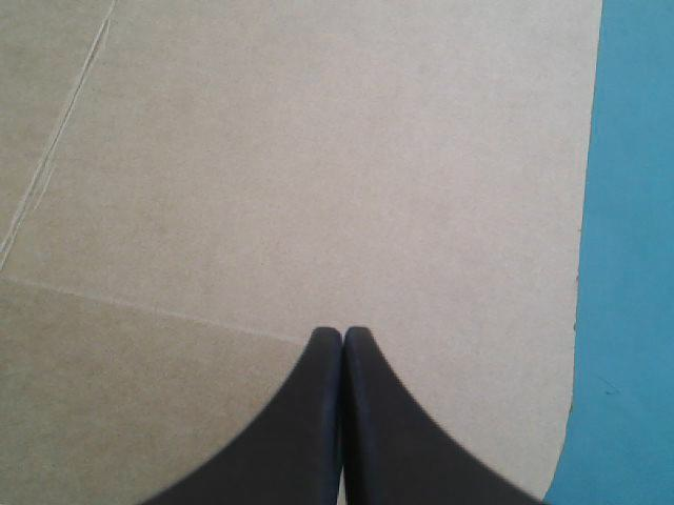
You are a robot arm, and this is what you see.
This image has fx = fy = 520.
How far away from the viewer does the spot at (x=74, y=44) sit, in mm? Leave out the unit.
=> 299
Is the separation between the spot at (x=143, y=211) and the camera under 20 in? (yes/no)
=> yes
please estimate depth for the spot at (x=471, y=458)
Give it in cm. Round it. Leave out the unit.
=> 7
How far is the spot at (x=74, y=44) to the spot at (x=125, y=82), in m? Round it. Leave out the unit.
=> 0.04
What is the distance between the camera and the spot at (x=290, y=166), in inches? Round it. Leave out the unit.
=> 11
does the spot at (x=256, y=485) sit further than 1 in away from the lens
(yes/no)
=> yes
